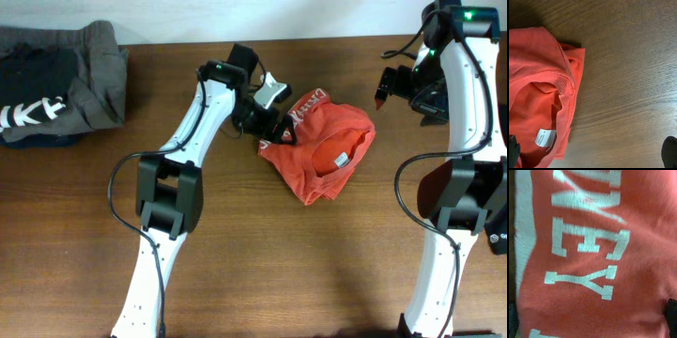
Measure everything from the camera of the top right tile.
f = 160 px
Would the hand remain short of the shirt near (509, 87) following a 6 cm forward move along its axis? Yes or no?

Yes.

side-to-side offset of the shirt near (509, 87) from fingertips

I'd say 9.0 cm left.

